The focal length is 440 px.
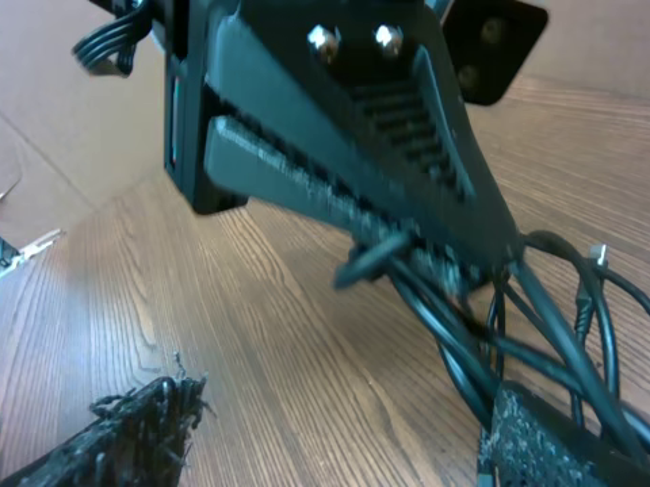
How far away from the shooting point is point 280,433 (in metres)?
0.337

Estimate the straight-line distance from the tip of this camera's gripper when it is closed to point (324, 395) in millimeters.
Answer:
262

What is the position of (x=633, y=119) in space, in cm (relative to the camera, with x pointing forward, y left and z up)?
(40.2, -29.4, 11.8)

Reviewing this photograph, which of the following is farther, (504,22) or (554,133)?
(554,133)

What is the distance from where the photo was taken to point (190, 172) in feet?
0.428

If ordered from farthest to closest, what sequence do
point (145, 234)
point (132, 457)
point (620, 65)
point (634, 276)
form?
point (145, 234)
point (620, 65)
point (634, 276)
point (132, 457)

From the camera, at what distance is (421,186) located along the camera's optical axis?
9.2 cm

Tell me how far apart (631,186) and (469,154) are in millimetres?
331

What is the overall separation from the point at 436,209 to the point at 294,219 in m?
0.445

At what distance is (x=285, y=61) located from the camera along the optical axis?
9.0 cm

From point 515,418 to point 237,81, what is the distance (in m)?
0.090

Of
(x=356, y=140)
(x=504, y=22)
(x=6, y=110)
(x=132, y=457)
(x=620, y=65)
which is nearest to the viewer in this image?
(x=132, y=457)

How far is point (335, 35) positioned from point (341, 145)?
2.9cm

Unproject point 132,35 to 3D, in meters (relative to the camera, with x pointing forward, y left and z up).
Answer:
(0.139, 0.060, 0.065)

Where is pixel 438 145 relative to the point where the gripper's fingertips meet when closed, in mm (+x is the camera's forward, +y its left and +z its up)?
(11, -23, 58)

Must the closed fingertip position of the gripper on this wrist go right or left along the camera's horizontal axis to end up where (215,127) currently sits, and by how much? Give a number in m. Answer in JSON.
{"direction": "left", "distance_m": 0.031}

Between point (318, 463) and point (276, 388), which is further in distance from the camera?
point (276, 388)

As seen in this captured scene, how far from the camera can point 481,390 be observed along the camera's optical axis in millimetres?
105

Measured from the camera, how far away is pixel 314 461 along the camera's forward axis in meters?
0.310

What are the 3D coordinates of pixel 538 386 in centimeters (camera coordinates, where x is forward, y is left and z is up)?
(27.7, -13.8, -9.2)

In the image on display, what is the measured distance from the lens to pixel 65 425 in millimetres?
451

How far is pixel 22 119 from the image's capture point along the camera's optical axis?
74.6cm

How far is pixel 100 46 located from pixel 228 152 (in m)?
0.062

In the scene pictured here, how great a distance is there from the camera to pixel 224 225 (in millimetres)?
596

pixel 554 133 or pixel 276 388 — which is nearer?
pixel 276 388

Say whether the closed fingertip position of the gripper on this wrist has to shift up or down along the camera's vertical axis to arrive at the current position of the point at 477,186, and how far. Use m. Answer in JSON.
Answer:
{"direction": "up", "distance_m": 0.048}

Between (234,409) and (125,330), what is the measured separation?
0.724 ft
